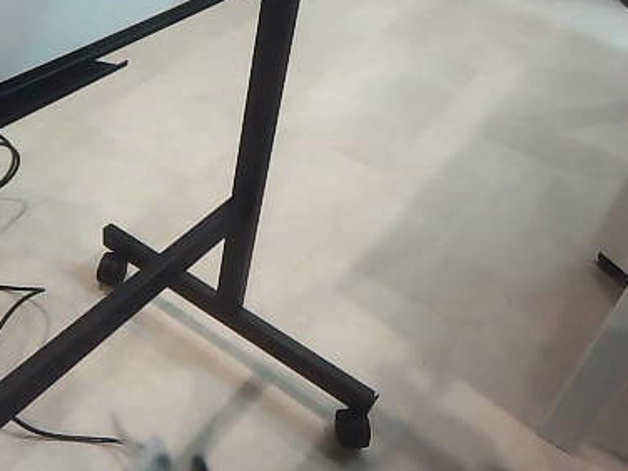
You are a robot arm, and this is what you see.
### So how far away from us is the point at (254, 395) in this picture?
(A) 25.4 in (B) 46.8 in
B

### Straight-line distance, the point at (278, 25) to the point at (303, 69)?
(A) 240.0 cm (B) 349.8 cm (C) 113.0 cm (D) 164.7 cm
C

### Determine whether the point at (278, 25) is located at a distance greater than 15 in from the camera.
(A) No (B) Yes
B

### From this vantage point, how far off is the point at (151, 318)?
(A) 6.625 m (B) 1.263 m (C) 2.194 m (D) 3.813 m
B

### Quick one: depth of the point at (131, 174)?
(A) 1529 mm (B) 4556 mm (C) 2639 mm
A

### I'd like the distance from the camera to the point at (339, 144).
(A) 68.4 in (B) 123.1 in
A

